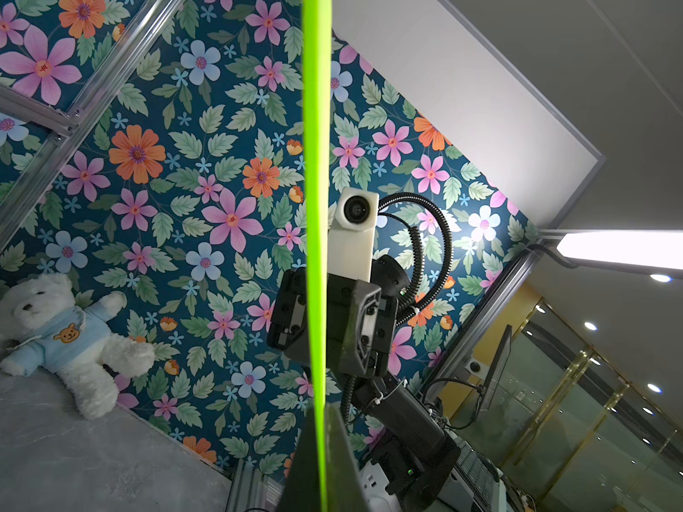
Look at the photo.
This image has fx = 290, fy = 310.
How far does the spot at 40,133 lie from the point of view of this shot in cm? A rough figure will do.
Approximately 55 centimetres
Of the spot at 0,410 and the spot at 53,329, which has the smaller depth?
The spot at 0,410
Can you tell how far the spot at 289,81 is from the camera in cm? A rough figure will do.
Approximately 66 centimetres
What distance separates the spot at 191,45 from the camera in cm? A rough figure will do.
Approximately 62 centimetres
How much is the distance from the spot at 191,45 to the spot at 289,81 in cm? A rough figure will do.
Approximately 22 centimetres
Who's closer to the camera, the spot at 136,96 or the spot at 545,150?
The spot at 136,96
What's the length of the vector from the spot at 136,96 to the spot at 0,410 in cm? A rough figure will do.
Approximately 61 centimetres
